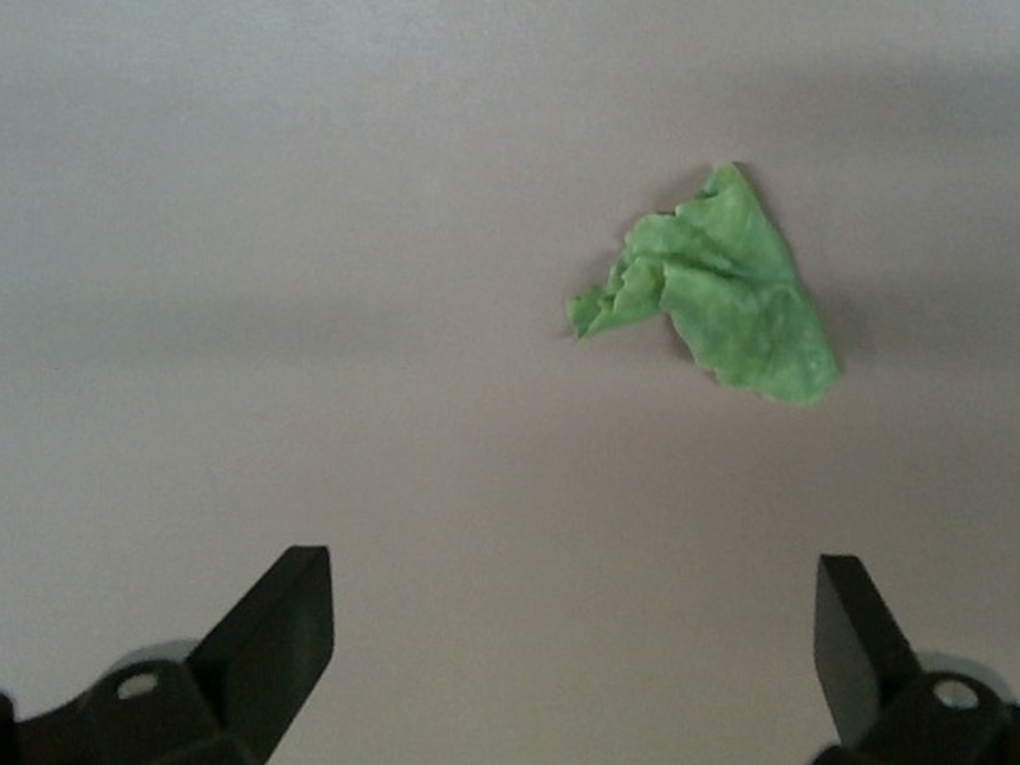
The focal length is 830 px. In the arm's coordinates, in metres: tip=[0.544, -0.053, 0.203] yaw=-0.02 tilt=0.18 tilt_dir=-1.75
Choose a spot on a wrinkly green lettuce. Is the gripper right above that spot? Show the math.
Wrinkly green lettuce: pixel (708, 264)
Where the gripper would land: (615, 305)
Gap right in the image: about 0.040 m
Gap up in the image: about 0.018 m
Image right, in the arm's axes = (cos(yaw), sin(yaw)) = (cos(-0.02), sin(-0.02)) = (1.000, -0.020)
Image up, in the arm's axes = (-sin(yaw), cos(yaw)) = (0.020, 1.000)
Move = gap right * image right + gap up * image up = 0.040 * (1.000, -0.020) + 0.018 * (0.020, 1.000) = (0.040, 0.017) m
New position = tip + move = (0.544, -0.053) + (0.040, 0.017) = (0.584, -0.036) m
Length of the move = sqrt(0.040^2 + 0.017^2) = 0.043 m
Lined up (within 0.02 m)? 0.043 >= 0.02, so no
